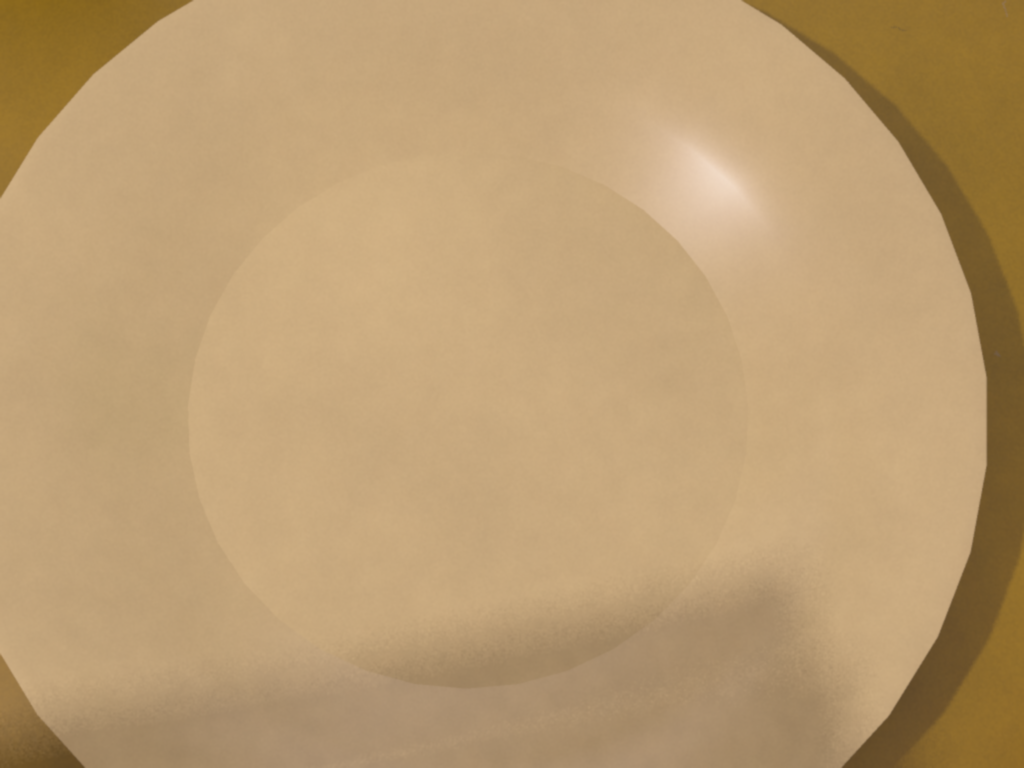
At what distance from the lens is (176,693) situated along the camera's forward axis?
0.305 m

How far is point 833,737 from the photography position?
0.296 m

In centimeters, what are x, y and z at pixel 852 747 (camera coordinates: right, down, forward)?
(6.1, 6.5, 29.5)

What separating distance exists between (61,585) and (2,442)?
0.099 ft

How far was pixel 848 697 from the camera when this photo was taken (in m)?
0.300

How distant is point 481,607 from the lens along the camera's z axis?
32.2cm

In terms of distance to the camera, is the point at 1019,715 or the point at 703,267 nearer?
the point at 1019,715

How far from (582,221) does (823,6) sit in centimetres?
7.7

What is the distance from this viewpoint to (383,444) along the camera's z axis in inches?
13.05

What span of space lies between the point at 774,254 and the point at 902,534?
0.065 metres

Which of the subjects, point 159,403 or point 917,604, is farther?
point 159,403

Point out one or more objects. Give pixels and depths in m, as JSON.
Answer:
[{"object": "plate", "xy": [477, 394], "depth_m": 0.335}]

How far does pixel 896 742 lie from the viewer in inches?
12.54

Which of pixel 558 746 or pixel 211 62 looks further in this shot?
pixel 211 62

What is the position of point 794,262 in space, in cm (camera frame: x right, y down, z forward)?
(5.8, -2.5, 33.7)

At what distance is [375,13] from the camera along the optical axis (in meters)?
0.347

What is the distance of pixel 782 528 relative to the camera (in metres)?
0.323

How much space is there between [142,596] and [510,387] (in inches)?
3.30
